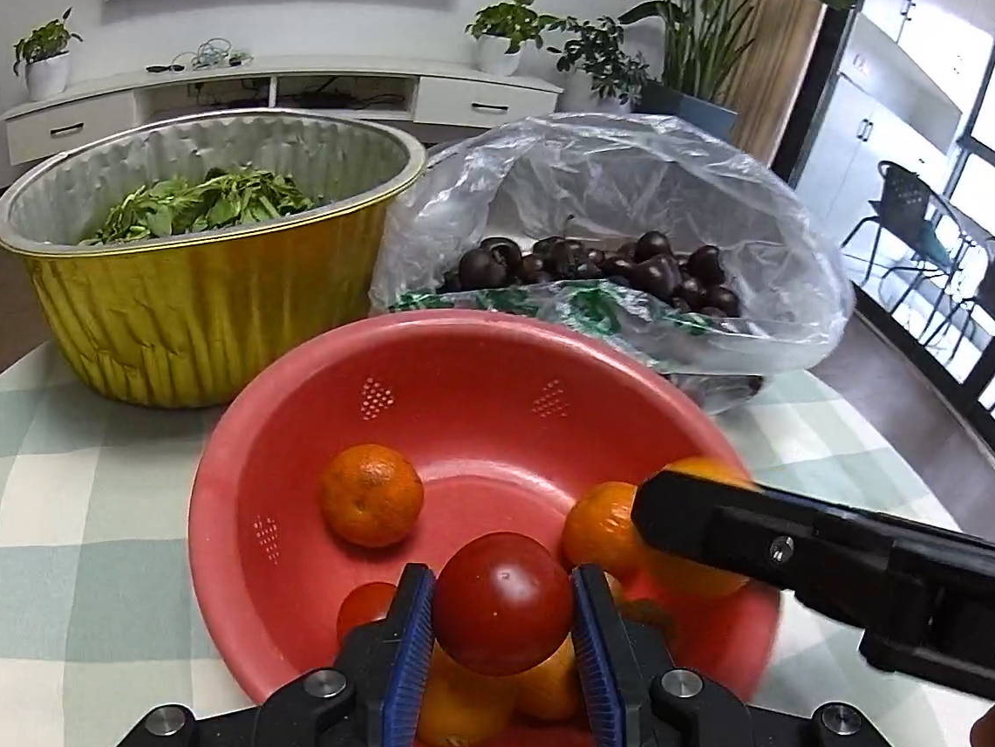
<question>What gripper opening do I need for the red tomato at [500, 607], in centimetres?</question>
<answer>I'd say 3.1 cm.</answer>
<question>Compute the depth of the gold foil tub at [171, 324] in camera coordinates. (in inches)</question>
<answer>The camera is 7.5 in from the gold foil tub at [171, 324].</answer>
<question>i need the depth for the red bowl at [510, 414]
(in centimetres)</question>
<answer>24.5 cm or so.</answer>
